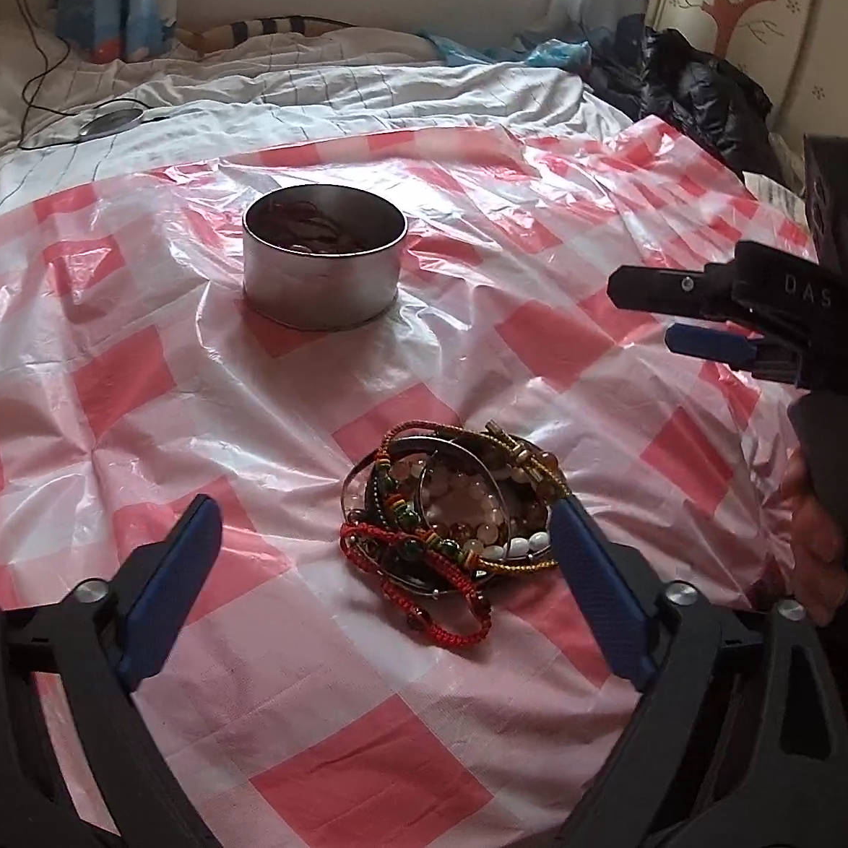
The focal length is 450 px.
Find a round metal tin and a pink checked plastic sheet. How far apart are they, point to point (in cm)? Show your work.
Round metal tin: pixel (323, 260), depth ≈ 21.7 cm
Pink checked plastic sheet: pixel (46, 415), depth ≈ 17.8 cm
Gap in the image plane ≈ 16.0 cm
Depth gap = 21.7 − 17.8 = 3.9 cm
Total distance = √(gap in the image plane² + depth gap²) = √(16.0² + 3.9²) = 16.5 cm
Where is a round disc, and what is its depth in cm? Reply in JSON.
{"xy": [110, 119], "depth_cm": 47.3}
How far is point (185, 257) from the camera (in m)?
0.26
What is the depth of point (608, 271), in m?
0.34
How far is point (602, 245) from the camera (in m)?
0.36
